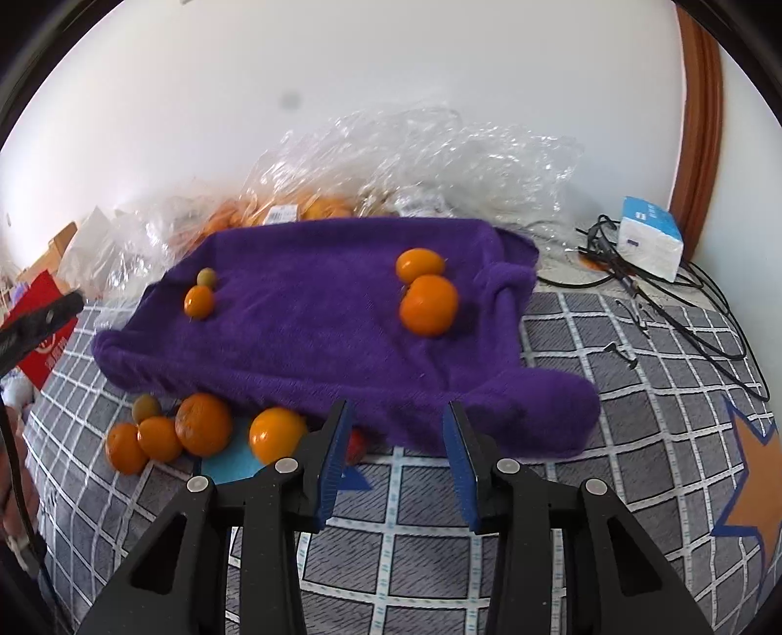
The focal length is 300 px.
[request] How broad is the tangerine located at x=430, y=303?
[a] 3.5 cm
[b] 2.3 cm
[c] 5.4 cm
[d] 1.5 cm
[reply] [a]
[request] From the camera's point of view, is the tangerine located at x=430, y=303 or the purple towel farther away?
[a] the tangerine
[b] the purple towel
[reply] [b]
